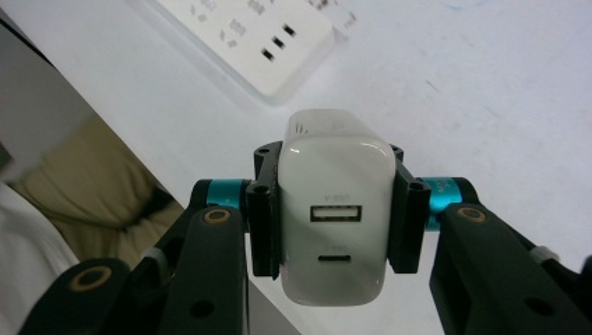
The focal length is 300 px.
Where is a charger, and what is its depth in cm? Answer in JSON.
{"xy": [335, 164], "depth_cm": 8.5}
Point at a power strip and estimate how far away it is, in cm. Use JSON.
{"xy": [270, 36], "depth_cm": 26.6}
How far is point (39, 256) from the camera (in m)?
0.416
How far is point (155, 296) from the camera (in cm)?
6.0
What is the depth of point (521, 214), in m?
0.241
